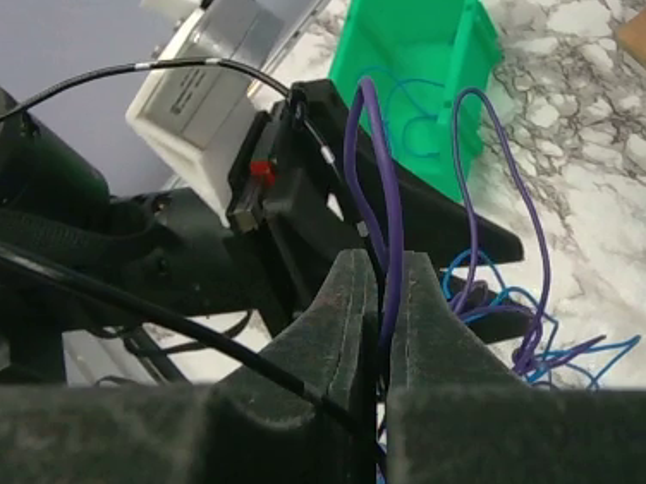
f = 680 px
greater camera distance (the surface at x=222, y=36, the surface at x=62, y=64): The surface at x=62, y=64
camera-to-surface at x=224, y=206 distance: 24.2 centimeters
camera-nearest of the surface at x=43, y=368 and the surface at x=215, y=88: The surface at x=215, y=88
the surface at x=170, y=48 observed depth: 21.4 centimeters
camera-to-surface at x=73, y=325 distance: 30.2 centimeters
